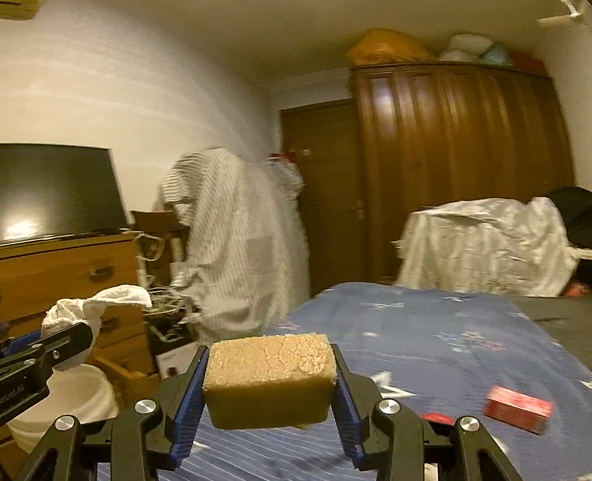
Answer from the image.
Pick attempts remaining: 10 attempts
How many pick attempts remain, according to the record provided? According to the record, 10 pick attempts remain.
How far back from the lens is the tan sponge block located at (269,382)? A rough figure will do. approx. 3 inches
Which object lies further away from the lens, the spot at pixel (302,141) or the spot at pixel (88,126)? the spot at pixel (302,141)
Compare the depth of the spot at pixel (92,104) and the spot at pixel (270,199); which is closer to the camera? the spot at pixel (92,104)
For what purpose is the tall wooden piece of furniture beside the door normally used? Storing clothes and household belongings.
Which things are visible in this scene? The scene shows a gripper holding a tan block, a bed with a blue patterned cover, a wardrobe, a door, a television on a wooden chest of drawers, a white bucket, draped fabrics and a small red box.
Compare the depth of the spot at pixel (83,217) and the spot at pixel (138,422); which is closer to the camera? the spot at pixel (138,422)
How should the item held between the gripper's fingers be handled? Grip it gently to avoid crushing it.
